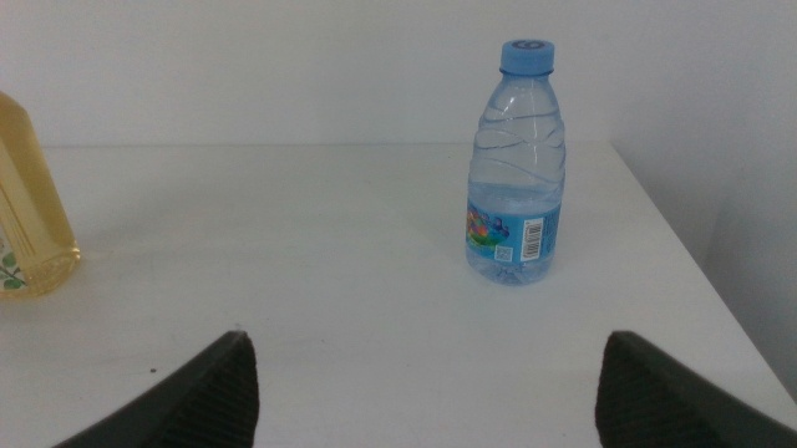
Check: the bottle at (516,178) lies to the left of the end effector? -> No
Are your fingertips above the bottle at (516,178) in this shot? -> No
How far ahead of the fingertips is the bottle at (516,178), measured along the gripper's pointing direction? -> Approx. 24.9 cm
